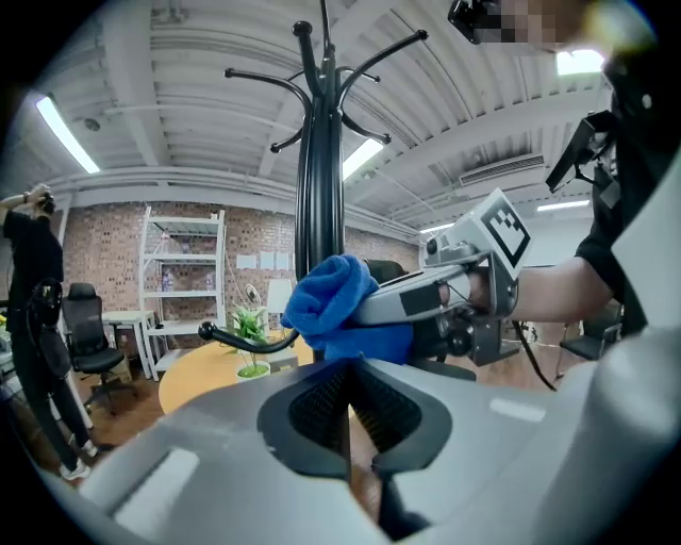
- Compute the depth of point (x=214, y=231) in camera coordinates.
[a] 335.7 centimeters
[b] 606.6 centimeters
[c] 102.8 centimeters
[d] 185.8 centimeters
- d
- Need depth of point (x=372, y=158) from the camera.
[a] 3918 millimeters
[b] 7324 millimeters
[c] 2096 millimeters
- c
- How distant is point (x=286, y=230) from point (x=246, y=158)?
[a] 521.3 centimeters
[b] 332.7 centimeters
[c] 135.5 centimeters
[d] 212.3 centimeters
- c
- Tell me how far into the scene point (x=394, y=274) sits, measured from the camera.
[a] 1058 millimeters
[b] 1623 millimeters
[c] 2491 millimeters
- a
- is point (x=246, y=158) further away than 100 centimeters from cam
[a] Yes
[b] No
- a
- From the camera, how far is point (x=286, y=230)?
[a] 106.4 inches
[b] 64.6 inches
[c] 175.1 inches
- a
